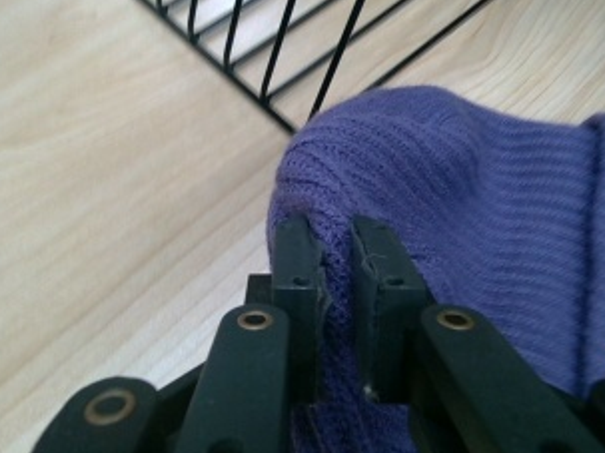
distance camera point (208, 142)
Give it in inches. Approx. 8.5in.
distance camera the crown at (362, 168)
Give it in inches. Approx. 5.0in.
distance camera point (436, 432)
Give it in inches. Approx. 2.7in.
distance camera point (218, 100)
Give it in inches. Approx. 8.9in.
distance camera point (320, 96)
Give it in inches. Approx. 8.8in.
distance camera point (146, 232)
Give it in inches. Approx. 7.7in.
